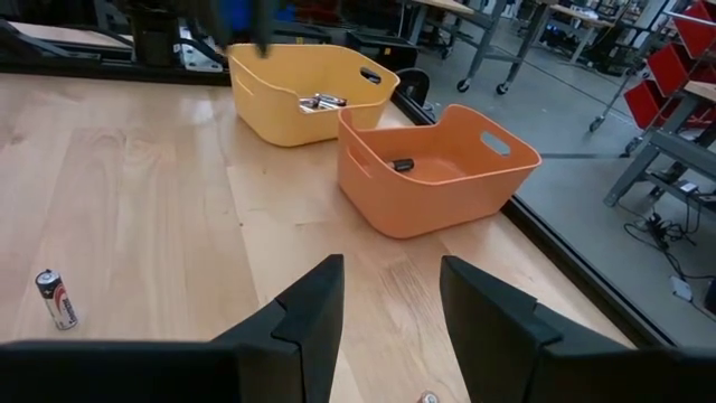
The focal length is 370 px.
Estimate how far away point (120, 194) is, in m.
0.316
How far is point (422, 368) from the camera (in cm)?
25.4
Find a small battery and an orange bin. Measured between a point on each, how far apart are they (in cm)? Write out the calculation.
Small battery: at (333, 99), depth ~ 56.7 cm
Orange bin: at (461, 183), depth ~ 31.9 cm
Difference across the image ~ 19.4 cm
Depth difference = 56.7 - 31.9 = 24.8 cm
Distance = sqrt(difference across the image**2 + depth difference**2) = sqrt(19.4**2 + 24.8**2) = 31.5 cm
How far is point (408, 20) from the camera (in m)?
3.058
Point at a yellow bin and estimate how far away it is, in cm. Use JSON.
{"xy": [304, 71], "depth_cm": 54.1}
